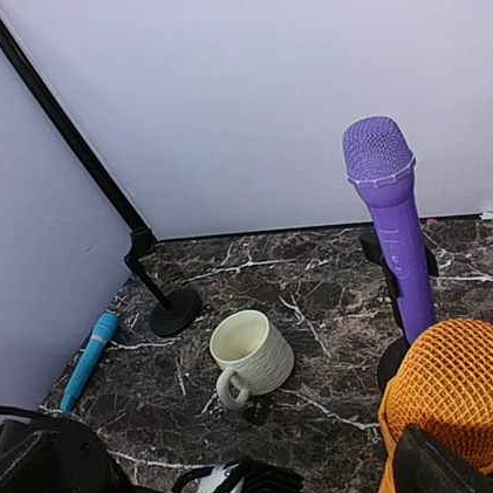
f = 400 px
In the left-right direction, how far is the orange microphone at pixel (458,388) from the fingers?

It comes to 6.3 centimetres to the right.

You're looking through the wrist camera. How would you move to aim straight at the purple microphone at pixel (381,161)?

9.5 centimetres to the right and 3.9 centimetres up in the tool frame.

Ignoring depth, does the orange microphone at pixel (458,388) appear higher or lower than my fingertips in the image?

The orange microphone at pixel (458,388) is higher in the image.

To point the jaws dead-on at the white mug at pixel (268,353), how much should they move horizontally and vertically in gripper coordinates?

To line the gripper up with the white mug at pixel (268,353) in its own frame, it should move 5.1 centimetres to the right and 25.0 centimetres down.

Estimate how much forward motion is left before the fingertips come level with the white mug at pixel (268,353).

Around 34.8 centimetres forward.

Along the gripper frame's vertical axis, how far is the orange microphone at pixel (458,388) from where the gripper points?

Nudge it 1.4 centimetres up.

